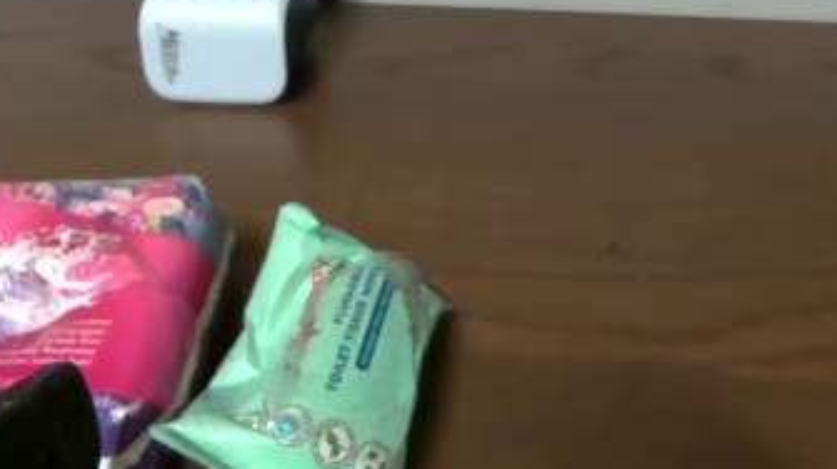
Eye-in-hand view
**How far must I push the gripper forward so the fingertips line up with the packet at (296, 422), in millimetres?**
roughly 112mm

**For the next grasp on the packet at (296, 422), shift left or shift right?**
left

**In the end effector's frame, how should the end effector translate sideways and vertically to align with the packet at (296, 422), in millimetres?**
left 57mm and down 110mm

